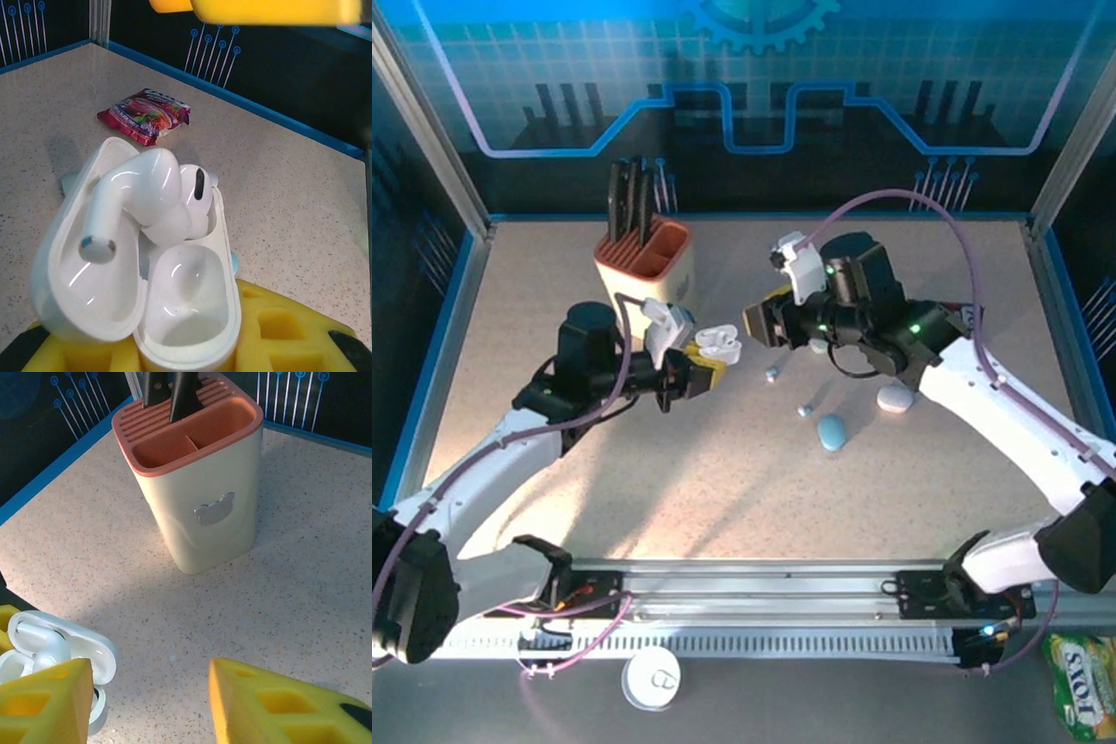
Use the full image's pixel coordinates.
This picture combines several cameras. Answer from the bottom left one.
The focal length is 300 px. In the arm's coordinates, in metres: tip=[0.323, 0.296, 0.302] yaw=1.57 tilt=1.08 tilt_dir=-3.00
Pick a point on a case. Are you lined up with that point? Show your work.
Case: at (87, 650)
Going straight down, the gripper lands at: (221, 741)
Offset right in the image: about -0.039 m
Offset up in the image: about 0.021 m
Image right, in the arm's axes = (cos(yaw), sin(yaw)) = (cos(1.57), sin(1.57)) = (0.001, 1.000)
Image up, in the arm's axes = (-sin(yaw), cos(yaw)) = (-1.000, 0.001)
Move = offset right * image right + offset up * image up = -0.039 * (0.001, 1.000) + 0.021 * (-1.000, 0.001) = (-0.021, -0.039) m
New position = tip + move = (0.323, 0.296) + (-0.021, -0.039) = (0.302, 0.257) m
Distance to move = sqrt((-0.021)^2 + (-0.039)^2) = 0.044 m
Lined up (within 0.02 m)? 0.044 >= 0.02, so no
